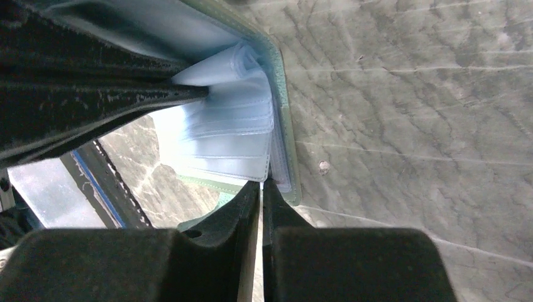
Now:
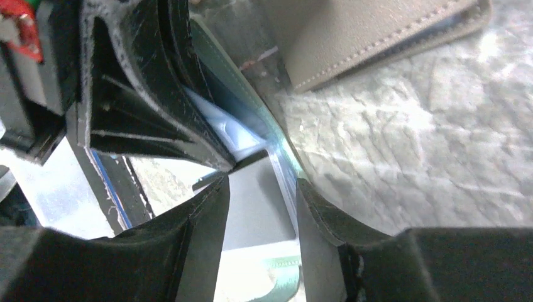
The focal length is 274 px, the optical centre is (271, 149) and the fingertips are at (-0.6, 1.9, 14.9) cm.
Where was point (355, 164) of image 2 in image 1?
[289, 74]
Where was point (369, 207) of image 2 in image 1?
[310, 123]
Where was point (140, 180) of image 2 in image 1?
[105, 148]
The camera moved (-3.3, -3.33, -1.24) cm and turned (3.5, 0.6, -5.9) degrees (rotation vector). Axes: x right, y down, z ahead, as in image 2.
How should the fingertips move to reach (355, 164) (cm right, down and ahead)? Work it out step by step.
Match in image 1: (289, 74)
Lens distortion: small
Without the rotation = (289, 74) rotated by (-3.5, -0.6, 5.9) degrees = (293, 94)
Shift in y = 94 - 164 = -70 px
Pixels from centre = 94 - 149 = -55 px
Depth = (focal length * move down - pixels from centre * move ahead) / shift = (274 * (-3.33) - (-55) * (-1.24)) / (-70) = (-912.42 - 68.2) / (-70) = -980.62 / (-70) = 14.0 cm
Right of the camera = (x - centre x) * depth / focal length = (355 - 271) * 14.0 / 274 = 4.3 cm
Down from the camera = (y - centre y) * depth / focal length = (164 - 149) * 14.0 / 274 = 0.8 cm
From the fingertips = (right, down, depth) - fingertips = (4.3, 0.8, 14.0) - (-0.6, 1.9, 14.9) = (4.9, -1.1, -0.9) cm
Between the fingers? maybe
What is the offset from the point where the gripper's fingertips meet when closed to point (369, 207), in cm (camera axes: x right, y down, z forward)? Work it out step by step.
Match in image 1: (310, 123)
Lens distortion: small
Without the rotation = (310, 123) rotated by (-3.5, -0.6, 5.9) degrees = (309, 144)
Shift in y = 144 - 207 = -63 px
Pixels from centre = 144 - 149 = -5 px
Depth = (focal length * move down - pixels from centre * move ahead) / shift = (274 * (-3.33) - (-5) * (-1.24)) / (-63) = (-912.42 - 6.2) / (-63) = -918.62 / (-63) = 14.6 cm
Right of the camera = (x - centre x) * depth / focal length = (369 - 271) * 14.6 / 274 = 5.2 cm
Down from the camera = (y - centre y) * depth / focal length = (207 - 149) * 14.6 / 274 = 3.1 cm
From the fingertips = (right, down, depth) - fingertips = (5.2, 3.1, 14.6) - (-0.6, 1.9, 14.9) = (5.8, 1.2, -0.3) cm
Between the fingers? no
